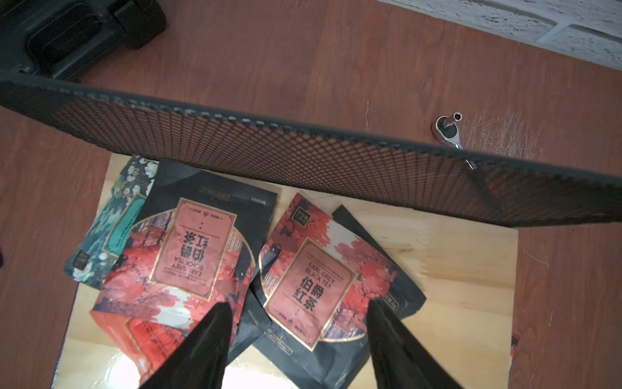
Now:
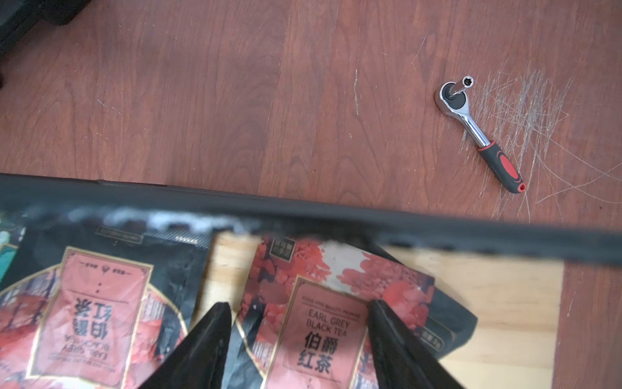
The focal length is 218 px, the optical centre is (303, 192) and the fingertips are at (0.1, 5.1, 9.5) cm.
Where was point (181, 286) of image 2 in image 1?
[253, 231]
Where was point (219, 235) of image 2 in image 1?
[278, 201]
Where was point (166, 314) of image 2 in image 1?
[242, 249]
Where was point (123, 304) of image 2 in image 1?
[216, 238]
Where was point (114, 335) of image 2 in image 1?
[208, 259]
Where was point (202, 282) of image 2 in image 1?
[265, 232]
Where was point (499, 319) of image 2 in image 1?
[472, 276]
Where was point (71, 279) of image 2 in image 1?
[182, 219]
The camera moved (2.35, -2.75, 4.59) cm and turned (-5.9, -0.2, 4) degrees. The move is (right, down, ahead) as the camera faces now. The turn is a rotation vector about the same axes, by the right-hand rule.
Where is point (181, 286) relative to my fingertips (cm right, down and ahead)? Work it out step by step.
Same point in image 1: (253, 231)
Lens distortion: small
Corrected for the turn = (253, 231) rotated by (5.9, 0.2, -4) degrees = (257, 211)
Disparity in x = 257 - 181 = 76 px
Pixels from centre = 257 - 303 = -46 px
Depth = (focal length * move right - pixels from centre * move ahead) / disparity = (218 * 2.35 - (-46) * 4.59) / 76 = (512.3 - (-211.14)) / 76 = 723.44 / 76 = 9.5 cm
Right of the camera ~ -5.3 cm
Down from the camera ~ 3.8 cm
Offset = (right, down, depth) - fingertips = (-5.3, 3.8, 9.5) - (0.1, 5.1, 9.5) = (-5.4, -1.3, 0.0) cm
Is that point where the fingertips would close? no
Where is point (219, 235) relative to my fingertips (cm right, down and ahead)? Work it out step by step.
Same point in image 1: (278, 201)
Lens distortion: small
Corrected for the turn = (278, 201) rotated by (5.9, 0.2, -4) degrees = (279, 180)
Disparity in x = 279 - 219 = 60 px
Pixels from centre = 279 - 303 = -24 px
Depth = (focal length * move right - pixels from centre * move ahead) / disparity = (218 * 2.35 - (-24) * 4.59) / 60 = (512.3 - (-110.16)) / 60 = 622.46 / 60 = 10.4 cm
Right of the camera ~ -4.0 cm
Down from the camera ~ 1.9 cm
Offset = (right, down, depth) - fingertips = (-4.0, 1.9, 10.4) - (0.1, 5.1, 9.5) = (-4.1, -3.2, 0.9) cm
Is that point where the fingertips would close? no
